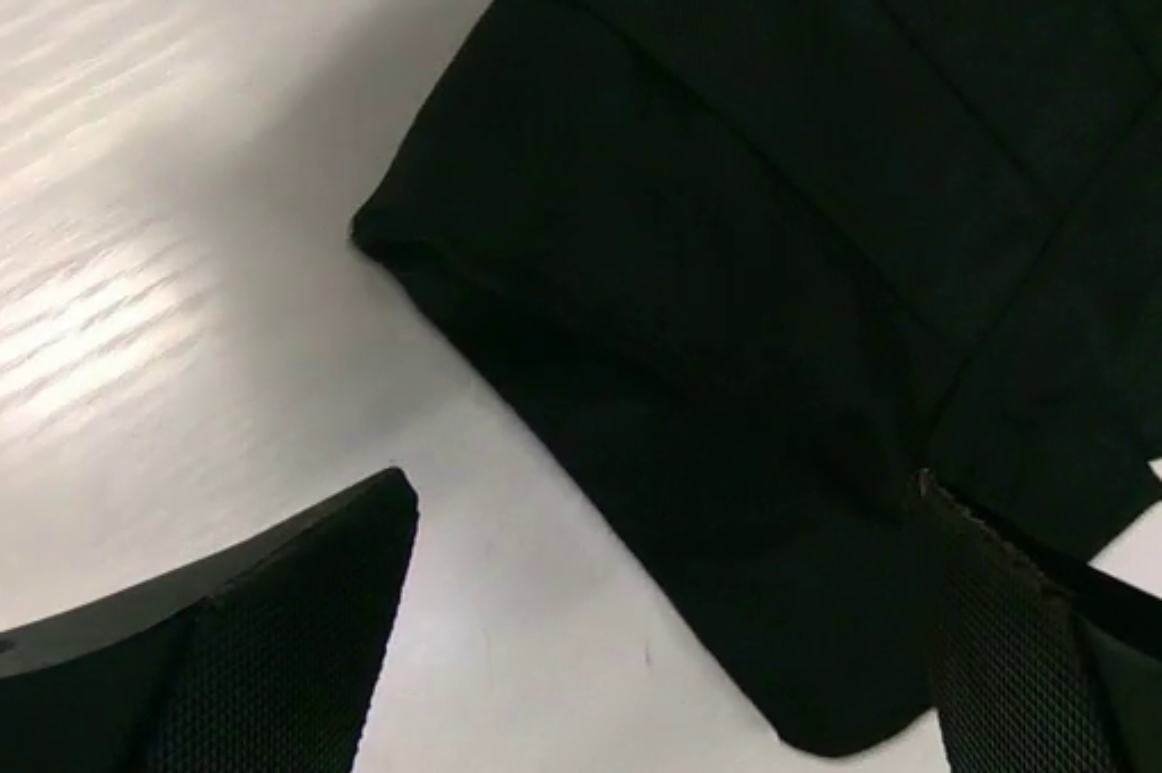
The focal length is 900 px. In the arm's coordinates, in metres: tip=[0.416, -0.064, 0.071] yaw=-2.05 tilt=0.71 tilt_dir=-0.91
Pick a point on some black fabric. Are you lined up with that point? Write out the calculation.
Black fabric: at (849, 162)
Going straight down, the gripper lands at: (584, 405)
Gap right in the image ~ 0.058 m
Gap up in the image ~ 0.053 m
Image right, in the arm's axes = (cos(yaw), sin(yaw)) = (cos(-2.05), sin(-2.05)) = (-0.461, -0.887)
Image up, in the arm's axes = (-sin(yaw), cos(yaw)) = (0.887, -0.461)
Move = gap right * image right + gap up * image up = 0.058 * (-0.461, -0.887) + 0.053 * (0.887, -0.461) = (0.020, -0.076) m
Target = tip + move = (0.416, -0.064) + (0.020, -0.076) = (0.436, -0.140) m
Length of the move = sqrt(0.020**2 + (-0.076)**2) = 0.079 m
Lined up (within 0.02 m)? 0.079 >= 0.02, so no
